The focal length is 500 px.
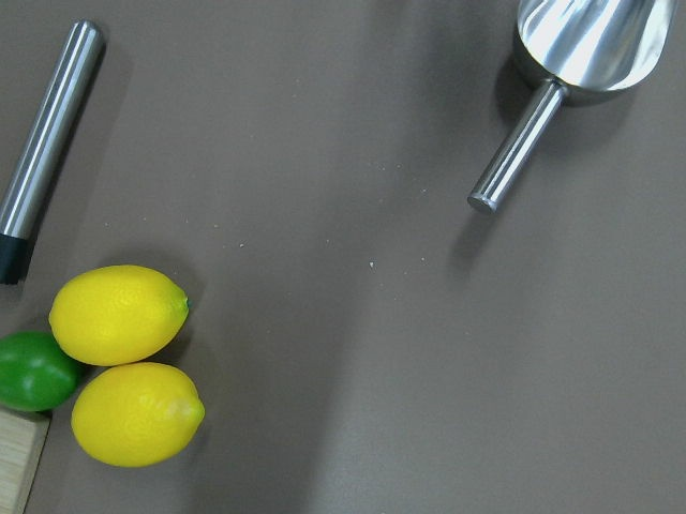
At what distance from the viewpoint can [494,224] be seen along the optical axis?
14.05 inches

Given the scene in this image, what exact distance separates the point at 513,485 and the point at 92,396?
0.945 feet

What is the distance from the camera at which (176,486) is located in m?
0.36

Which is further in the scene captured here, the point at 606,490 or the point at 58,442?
the point at 58,442

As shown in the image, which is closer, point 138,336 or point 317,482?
point 138,336

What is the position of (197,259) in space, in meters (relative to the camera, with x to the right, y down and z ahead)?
(-0.110, 0.003, 0.372)

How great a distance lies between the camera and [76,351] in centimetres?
32.2

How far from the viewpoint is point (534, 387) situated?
347 millimetres

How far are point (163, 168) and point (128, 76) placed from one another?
0.08 metres

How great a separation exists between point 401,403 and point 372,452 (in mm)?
40

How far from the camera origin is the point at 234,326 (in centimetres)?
36.6

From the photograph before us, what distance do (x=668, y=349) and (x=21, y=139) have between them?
506 millimetres

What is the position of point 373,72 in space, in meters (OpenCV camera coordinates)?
(0.022, -0.138, 0.372)

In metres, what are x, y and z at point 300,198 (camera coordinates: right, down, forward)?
(-0.032, -0.042, 0.369)

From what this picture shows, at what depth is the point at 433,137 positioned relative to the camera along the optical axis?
36.5cm

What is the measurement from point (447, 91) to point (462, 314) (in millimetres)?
164

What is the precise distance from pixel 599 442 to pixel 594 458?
12 mm

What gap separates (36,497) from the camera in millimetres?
369

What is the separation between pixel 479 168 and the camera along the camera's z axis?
361 mm

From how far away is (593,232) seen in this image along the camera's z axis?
1.152ft

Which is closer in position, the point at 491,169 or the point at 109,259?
the point at 491,169

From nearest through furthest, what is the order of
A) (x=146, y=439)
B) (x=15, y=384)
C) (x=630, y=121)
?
(x=146, y=439)
(x=15, y=384)
(x=630, y=121)

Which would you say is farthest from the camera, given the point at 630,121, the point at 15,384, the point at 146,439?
the point at 630,121
